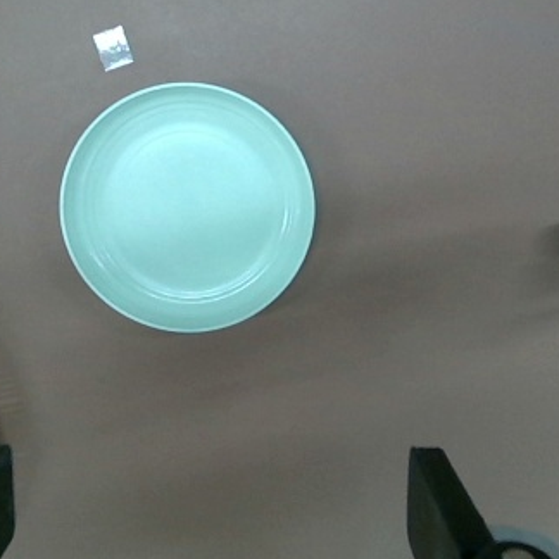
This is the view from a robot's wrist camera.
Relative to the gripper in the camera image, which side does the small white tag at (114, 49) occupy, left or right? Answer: left
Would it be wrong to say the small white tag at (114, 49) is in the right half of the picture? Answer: yes
